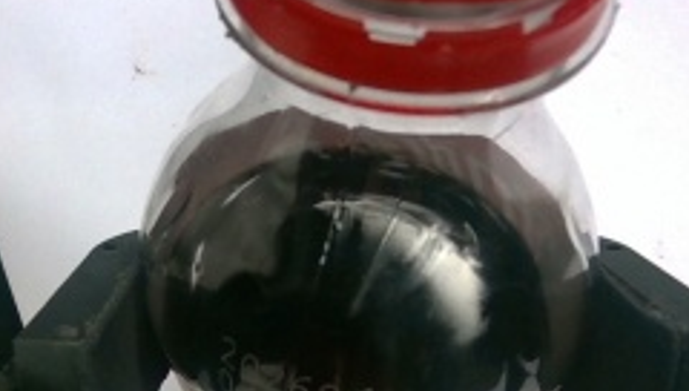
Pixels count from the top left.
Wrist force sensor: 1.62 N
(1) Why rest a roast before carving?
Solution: Resting a roast helps it keep more of its juices when it is cut.
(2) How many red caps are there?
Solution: There is one red cap.
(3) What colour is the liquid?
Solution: The liquid is very dark, almost black.
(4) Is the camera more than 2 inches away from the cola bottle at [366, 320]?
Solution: yes
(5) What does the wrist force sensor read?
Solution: The wrist force sensor reads 1.62 N.
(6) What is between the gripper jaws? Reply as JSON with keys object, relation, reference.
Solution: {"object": "bottle", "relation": "between", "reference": "gripper jaws"}
